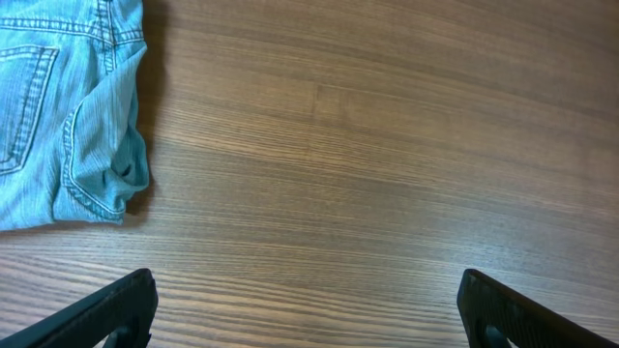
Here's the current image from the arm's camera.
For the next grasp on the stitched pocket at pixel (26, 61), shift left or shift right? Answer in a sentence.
To bring the tool in line with the stitched pocket at pixel (26, 61), nudge it left.
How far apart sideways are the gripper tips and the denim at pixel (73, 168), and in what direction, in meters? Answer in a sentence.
The lateral shift required before the jaws line up with the denim at pixel (73, 168) is 0.175 meters left.
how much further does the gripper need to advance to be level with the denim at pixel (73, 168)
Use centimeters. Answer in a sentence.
The forward offset of the denim at pixel (73, 168) from the gripper's fingertips along the approach axis is 13.7 centimeters.
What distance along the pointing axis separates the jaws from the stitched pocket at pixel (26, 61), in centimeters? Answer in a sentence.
The approach-axis offset between the TCP and the stitched pocket at pixel (26, 61) is 19.3 centimeters.
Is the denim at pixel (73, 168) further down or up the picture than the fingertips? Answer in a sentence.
In the picture, the denim at pixel (73, 168) appears further up.
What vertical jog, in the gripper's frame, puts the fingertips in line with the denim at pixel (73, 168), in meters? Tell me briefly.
Move the gripper 0.025 meters down.
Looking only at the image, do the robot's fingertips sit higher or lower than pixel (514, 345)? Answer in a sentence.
In the image, the robot's fingertips appear higher than pixel (514, 345).
